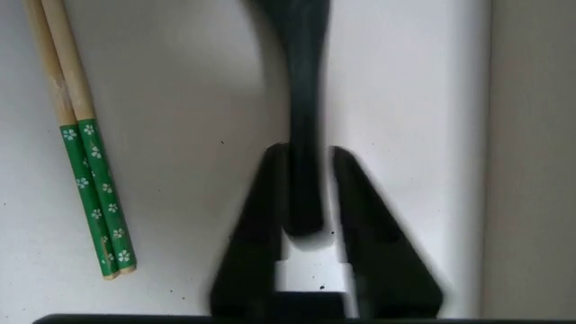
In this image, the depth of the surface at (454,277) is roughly 176 millimeters.
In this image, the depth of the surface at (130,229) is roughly 142 millimeters.
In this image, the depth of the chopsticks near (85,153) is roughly 132 millimeters.
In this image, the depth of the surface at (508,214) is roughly 156 millimeters.
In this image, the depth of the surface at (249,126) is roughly 145 millimeters.
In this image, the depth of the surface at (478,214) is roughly 169 millimeters.
